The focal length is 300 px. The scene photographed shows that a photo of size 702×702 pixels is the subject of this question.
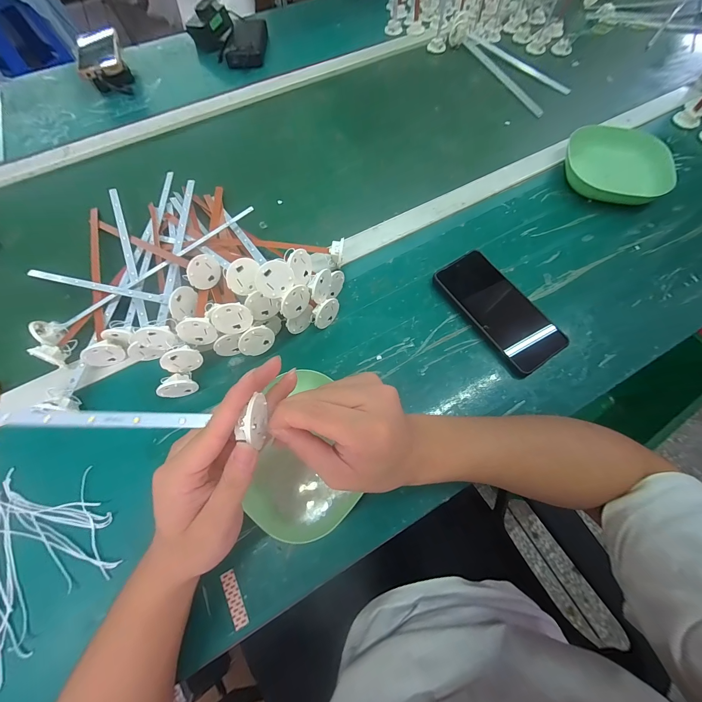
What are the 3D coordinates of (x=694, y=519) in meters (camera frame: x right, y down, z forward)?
(0.247, 0.121, 0.216)

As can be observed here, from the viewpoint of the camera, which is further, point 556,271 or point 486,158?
point 486,158

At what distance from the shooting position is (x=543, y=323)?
36.4cm

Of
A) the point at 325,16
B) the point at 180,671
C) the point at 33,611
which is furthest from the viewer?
the point at 325,16

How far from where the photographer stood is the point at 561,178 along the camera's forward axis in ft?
1.525

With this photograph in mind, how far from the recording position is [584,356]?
35.4 centimetres

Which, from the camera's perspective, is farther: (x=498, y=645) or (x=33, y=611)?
(x=498, y=645)

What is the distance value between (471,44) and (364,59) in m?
0.228

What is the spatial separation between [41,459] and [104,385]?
0.295 feet

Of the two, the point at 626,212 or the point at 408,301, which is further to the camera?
the point at 626,212

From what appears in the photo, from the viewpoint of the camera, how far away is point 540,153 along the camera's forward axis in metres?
0.485

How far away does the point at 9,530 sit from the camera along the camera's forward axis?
0.956 ft

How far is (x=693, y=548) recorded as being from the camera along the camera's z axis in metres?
0.204

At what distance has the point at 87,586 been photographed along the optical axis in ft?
0.911

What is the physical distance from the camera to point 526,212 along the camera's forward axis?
1.448 ft

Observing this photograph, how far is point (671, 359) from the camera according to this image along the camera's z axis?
0.743 metres

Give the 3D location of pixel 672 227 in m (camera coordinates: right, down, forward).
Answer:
(0.456, -0.175, 0.426)

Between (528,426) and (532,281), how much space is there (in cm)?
21.9

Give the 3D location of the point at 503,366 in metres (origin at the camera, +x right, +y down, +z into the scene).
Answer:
(0.179, 0.018, 0.354)

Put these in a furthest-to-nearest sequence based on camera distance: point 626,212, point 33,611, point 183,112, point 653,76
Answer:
point 653,76 → point 183,112 → point 626,212 → point 33,611

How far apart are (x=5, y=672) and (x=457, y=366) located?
1.632 feet

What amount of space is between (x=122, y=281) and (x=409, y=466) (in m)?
0.416

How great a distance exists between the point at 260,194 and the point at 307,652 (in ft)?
2.252
